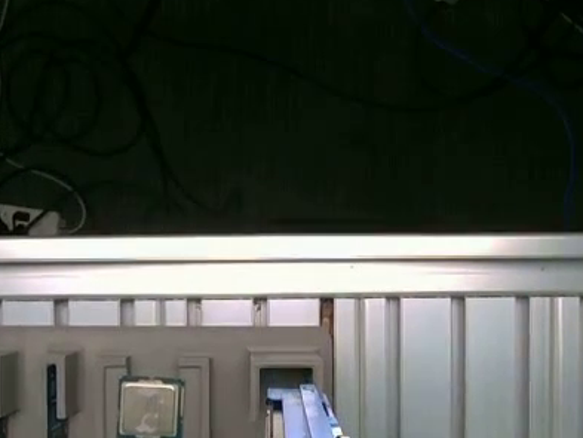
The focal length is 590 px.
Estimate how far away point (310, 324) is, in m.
0.352
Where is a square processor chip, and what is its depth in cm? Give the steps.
Pixel: (149, 409)
Opposite edges: (119, 408), (182, 411)
Span in the image = √((182 - 119)² + (411 - 408)²) = 63 px
Physical span ≈ 3.5 cm
Depth = focal length × physical span / span in the image = 590 × 3.5 / 63 = 32.8 cm
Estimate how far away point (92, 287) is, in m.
0.349
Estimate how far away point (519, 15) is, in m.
1.188
